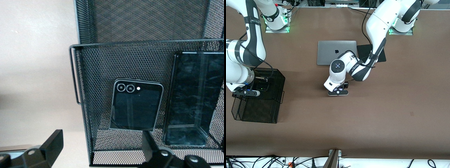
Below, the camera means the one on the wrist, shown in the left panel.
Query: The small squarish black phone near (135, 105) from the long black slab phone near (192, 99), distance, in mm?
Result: about 84 mm
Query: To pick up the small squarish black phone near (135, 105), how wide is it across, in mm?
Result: about 74 mm
